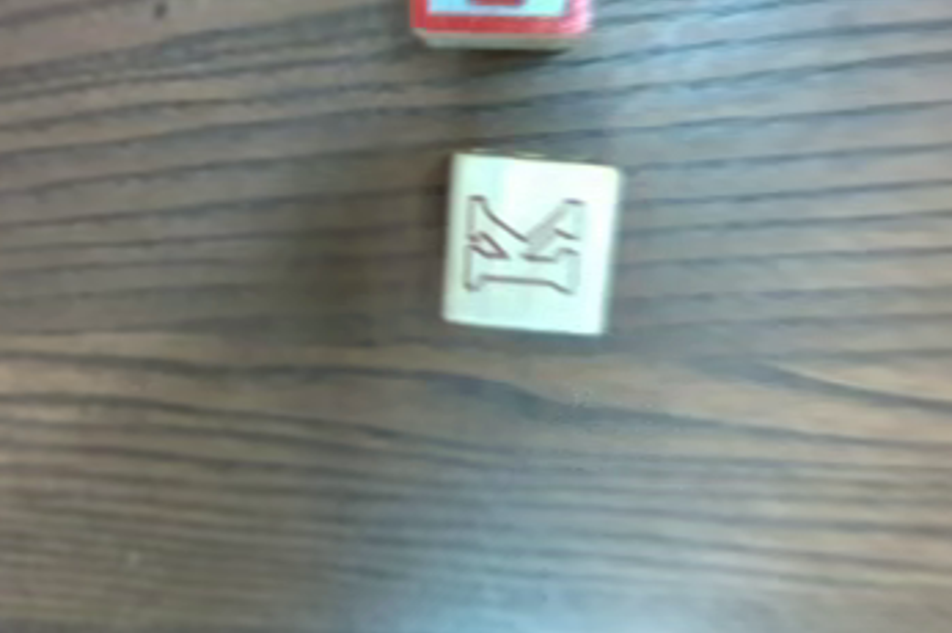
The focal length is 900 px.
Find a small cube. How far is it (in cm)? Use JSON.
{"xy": [529, 205], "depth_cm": 15.7}
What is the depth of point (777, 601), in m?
0.22
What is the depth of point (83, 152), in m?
0.18
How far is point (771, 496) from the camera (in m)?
0.21
